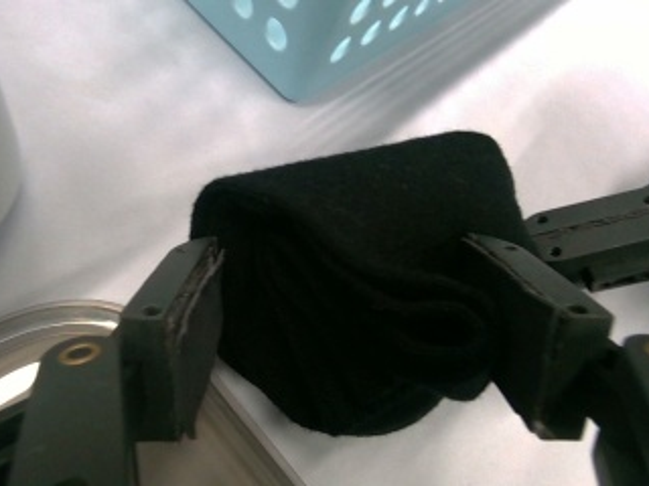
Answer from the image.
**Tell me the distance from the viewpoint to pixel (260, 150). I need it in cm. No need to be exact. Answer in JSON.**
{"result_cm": 14}

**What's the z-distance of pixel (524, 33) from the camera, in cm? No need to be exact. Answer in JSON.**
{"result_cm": 21}

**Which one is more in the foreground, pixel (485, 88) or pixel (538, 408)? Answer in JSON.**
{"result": "pixel (538, 408)"}

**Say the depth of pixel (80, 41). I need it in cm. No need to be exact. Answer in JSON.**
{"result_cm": 13}

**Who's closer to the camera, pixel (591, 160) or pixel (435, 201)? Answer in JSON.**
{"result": "pixel (435, 201)"}

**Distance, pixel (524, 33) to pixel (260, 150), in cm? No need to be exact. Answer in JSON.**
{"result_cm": 15}

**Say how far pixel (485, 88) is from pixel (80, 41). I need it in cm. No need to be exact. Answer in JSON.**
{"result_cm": 15}

